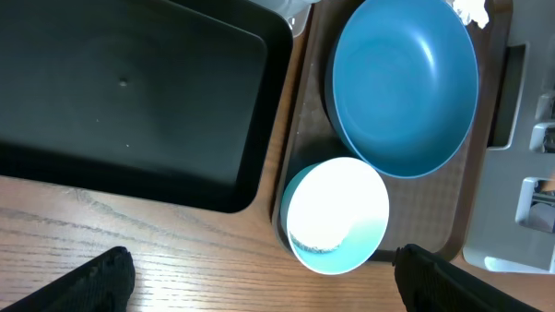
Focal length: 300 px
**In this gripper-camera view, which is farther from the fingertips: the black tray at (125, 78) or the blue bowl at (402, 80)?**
blue bowl

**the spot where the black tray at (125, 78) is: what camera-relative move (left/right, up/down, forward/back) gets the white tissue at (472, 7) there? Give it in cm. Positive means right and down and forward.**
[-38, 11, -10]

